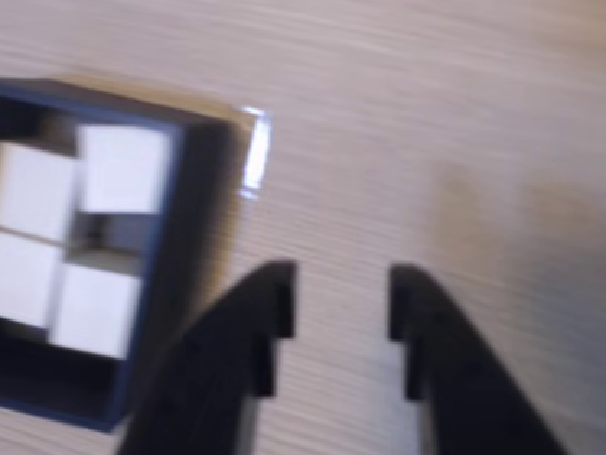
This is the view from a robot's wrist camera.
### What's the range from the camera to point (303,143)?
From the lens, point (303,143) is about 18.3 cm away.

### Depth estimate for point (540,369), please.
The camera is separated from point (540,369) by 18.9 cm.

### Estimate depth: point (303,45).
The camera sees point (303,45) at a depth of 17.8 cm.

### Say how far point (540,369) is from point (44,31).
The distance separating point (540,369) and point (44,31) is roughly 18.3 cm.

